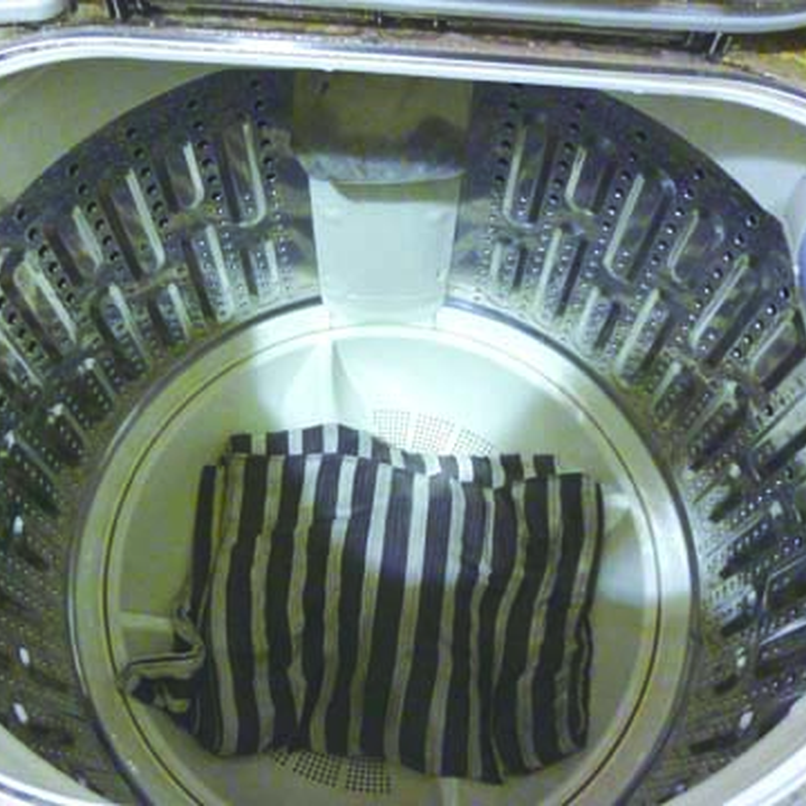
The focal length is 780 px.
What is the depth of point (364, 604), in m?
0.491
